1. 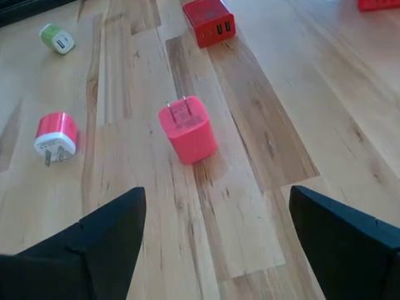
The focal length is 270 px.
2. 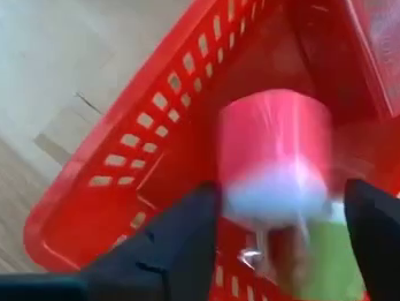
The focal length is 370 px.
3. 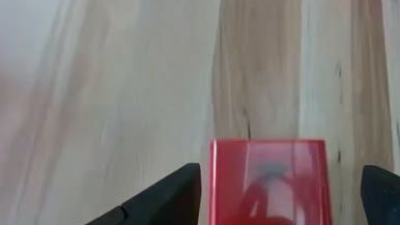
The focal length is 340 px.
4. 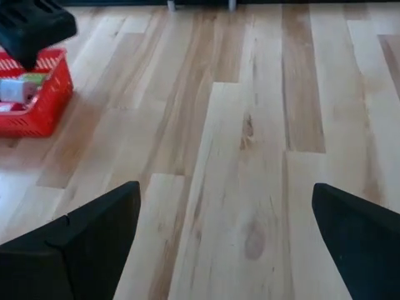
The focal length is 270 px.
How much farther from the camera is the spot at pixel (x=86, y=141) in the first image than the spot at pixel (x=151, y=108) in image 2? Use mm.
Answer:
157 millimetres
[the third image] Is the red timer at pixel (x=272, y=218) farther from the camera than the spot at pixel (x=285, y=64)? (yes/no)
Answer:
No
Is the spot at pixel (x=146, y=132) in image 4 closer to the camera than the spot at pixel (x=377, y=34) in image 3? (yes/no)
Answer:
No
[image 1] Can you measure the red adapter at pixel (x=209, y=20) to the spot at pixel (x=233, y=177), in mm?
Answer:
182 millimetres
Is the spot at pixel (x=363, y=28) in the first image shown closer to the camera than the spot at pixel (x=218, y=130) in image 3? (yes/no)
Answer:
No
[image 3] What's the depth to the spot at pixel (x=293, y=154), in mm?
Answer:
123 millimetres
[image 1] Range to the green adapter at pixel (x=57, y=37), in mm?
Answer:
356 millimetres
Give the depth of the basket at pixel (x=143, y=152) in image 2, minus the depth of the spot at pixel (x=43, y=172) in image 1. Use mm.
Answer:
-125 millimetres
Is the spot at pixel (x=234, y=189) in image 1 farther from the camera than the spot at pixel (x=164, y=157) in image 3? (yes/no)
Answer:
Yes
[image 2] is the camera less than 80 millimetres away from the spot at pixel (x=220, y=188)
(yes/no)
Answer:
No
